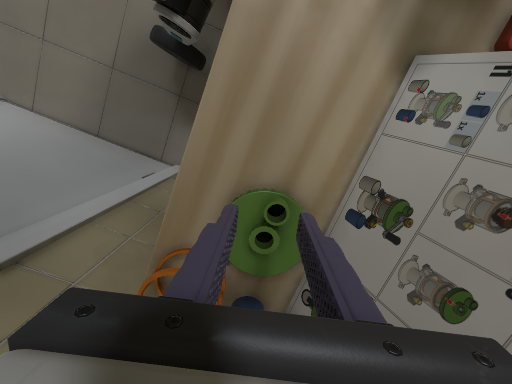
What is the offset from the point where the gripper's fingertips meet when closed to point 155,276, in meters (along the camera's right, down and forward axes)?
(-0.128, 0.075, 0.085)

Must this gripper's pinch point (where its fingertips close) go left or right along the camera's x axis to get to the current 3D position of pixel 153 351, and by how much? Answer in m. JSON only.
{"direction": "left", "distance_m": 0.033}

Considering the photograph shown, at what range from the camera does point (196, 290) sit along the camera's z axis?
0.09 m

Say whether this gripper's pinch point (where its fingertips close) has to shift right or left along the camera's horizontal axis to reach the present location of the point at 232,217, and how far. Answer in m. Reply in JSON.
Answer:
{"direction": "left", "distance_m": 0.026}

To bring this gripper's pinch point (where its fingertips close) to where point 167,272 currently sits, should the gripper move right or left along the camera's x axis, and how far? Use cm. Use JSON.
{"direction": "left", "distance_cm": 11.3}

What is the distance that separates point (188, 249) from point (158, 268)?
0.171ft

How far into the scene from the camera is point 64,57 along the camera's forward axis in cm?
105.0

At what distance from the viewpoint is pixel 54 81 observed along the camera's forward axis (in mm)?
1076

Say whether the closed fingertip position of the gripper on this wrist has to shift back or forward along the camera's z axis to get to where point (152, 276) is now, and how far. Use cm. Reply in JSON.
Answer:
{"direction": "forward", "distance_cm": 8.5}

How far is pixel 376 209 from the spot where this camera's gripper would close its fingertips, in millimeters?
144

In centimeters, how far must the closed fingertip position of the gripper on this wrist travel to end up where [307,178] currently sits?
13.1

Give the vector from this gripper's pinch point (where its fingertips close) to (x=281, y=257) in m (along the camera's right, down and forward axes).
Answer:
(0.024, 0.062, 0.123)

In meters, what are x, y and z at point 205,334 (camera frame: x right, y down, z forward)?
(-0.013, 0.036, 0.063)

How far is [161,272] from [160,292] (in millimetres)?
88

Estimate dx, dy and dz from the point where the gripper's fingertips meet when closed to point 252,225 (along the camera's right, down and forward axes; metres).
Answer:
(-0.014, 0.018, 0.113)

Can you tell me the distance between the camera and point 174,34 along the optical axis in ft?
2.38

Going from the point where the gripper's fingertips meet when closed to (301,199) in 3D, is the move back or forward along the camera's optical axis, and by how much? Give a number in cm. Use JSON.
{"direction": "forward", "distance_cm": 11.7}

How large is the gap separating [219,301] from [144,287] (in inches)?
3.85

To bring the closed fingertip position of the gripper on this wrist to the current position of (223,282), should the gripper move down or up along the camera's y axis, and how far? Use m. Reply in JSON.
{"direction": "down", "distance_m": 0.103}

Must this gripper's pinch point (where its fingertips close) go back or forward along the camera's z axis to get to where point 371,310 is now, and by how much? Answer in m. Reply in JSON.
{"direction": "back", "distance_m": 0.111}
